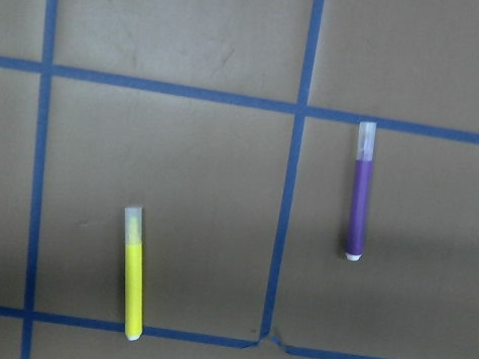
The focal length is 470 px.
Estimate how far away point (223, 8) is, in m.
0.422
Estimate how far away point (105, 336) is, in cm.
47.3
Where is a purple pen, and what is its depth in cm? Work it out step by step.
Pixel: (366, 127)
Edge pixels: (353, 261), (368, 122)
Apparent span = √((368 − 353)² + (261 − 122)²) = 140 px
Actual span ≈ 13.3 cm
Distance from the camera = focal length × actual span / apparent span = 470 × 13.3 / 140 = 44.6 cm
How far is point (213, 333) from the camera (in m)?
0.475
